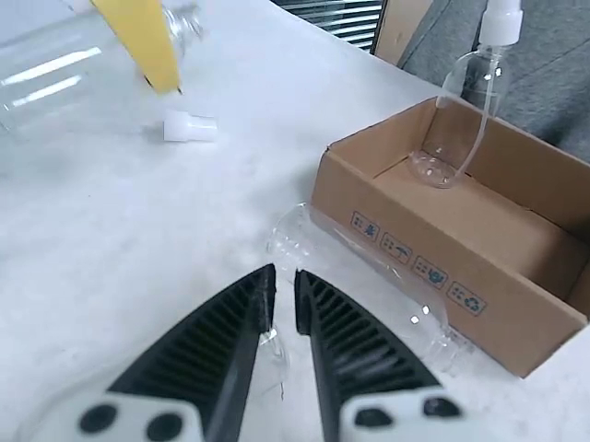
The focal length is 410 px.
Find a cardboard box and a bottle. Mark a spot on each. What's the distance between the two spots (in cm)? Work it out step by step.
Cardboard box: at (499, 241), depth ≈ 28.8 cm
Bottle: at (477, 80), depth ≈ 27.9 cm
Difference in the image plane ≈ 11.0 cm
Depth difference = 28.8 - 27.9 = 0.9 cm
Distance = √(difference in the image plane² + depth difference²) = √(11.0² + 0.9²) = 11.0 cm
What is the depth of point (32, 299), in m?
0.205
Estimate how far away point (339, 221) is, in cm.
25.7
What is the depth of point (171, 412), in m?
0.073
